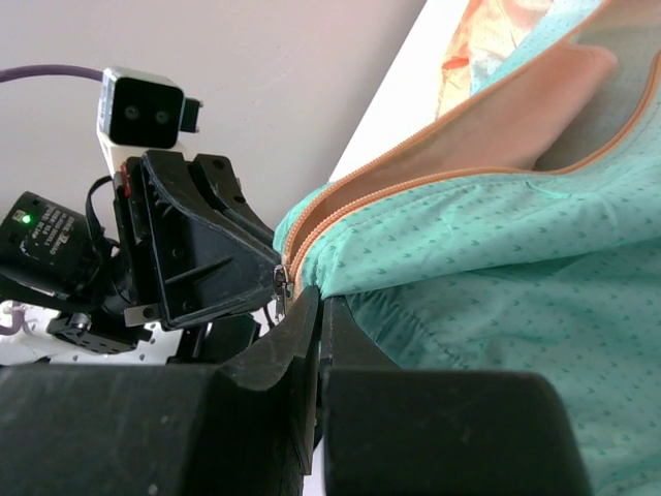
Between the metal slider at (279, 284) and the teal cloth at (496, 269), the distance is 87 millimetres.
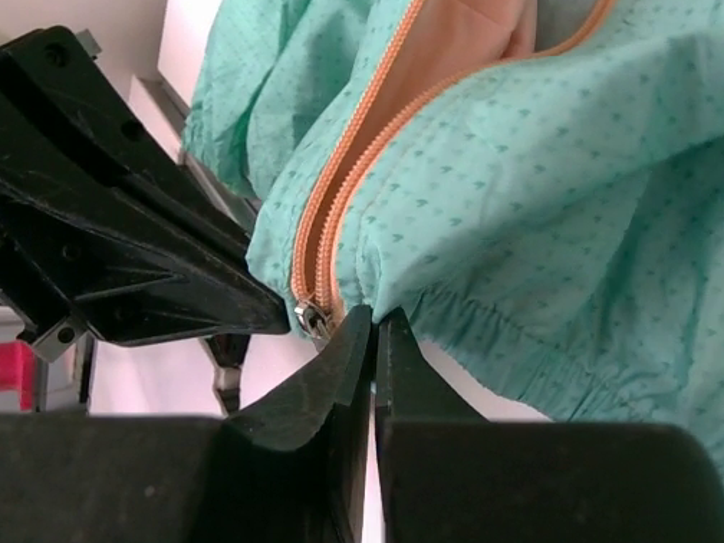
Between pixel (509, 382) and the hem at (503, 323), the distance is 22 millimetres.
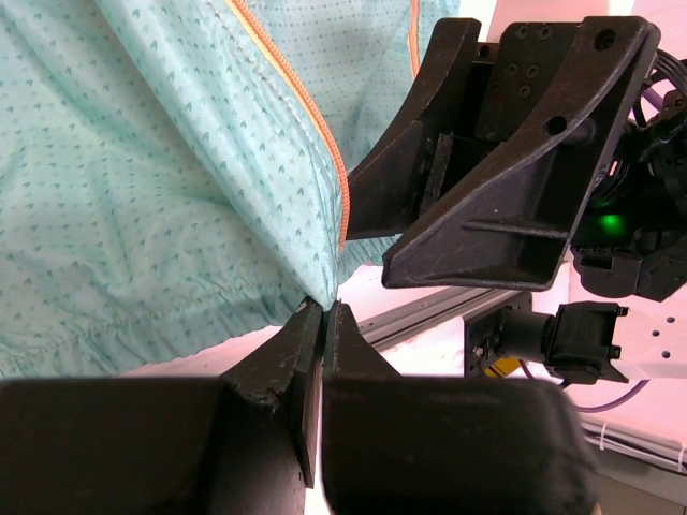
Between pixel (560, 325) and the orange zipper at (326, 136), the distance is 430 millimetres.
